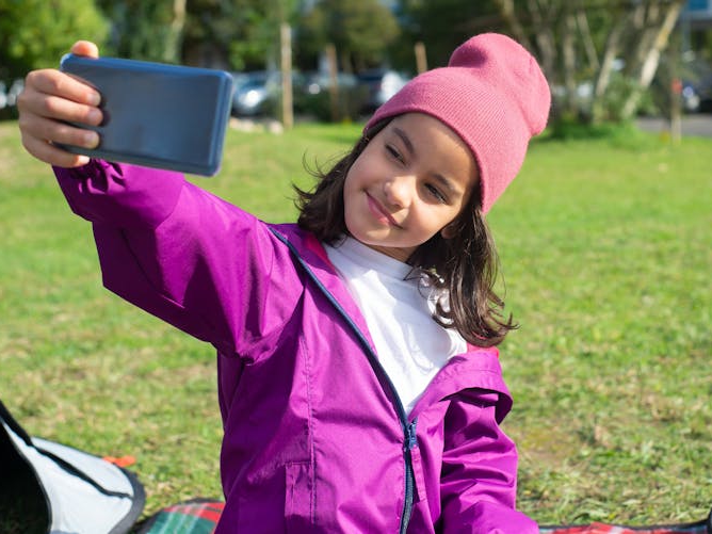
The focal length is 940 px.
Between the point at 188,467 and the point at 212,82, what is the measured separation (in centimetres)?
221

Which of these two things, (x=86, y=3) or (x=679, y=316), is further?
(x=86, y=3)

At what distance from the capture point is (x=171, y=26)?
2068 cm

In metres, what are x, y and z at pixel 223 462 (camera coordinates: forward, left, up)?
(1.92, 0.27, -0.40)

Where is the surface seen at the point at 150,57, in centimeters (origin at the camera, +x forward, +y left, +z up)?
(2002, 437, 447)

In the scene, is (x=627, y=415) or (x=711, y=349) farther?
(x=711, y=349)

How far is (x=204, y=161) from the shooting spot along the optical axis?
1264mm

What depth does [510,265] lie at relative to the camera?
6.23m

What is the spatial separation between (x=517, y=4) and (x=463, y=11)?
632 cm

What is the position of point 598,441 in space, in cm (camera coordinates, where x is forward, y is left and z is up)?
(339, -87, -63)

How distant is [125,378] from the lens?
13.6ft

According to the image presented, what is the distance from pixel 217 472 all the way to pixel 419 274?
1488 mm

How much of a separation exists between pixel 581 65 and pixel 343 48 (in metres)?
17.7

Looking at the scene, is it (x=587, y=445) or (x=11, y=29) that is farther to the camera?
(x=11, y=29)

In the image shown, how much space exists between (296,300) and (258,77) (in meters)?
27.6

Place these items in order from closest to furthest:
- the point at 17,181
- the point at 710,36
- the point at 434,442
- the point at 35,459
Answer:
1. the point at 434,442
2. the point at 35,459
3. the point at 17,181
4. the point at 710,36

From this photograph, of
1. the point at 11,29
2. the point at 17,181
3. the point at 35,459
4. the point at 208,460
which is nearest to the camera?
the point at 35,459

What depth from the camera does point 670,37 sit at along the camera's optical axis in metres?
17.8

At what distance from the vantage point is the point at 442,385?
1.95 meters

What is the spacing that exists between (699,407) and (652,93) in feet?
47.8

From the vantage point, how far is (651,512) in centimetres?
292

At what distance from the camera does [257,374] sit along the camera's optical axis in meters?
1.83

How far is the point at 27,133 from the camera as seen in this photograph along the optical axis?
1344mm
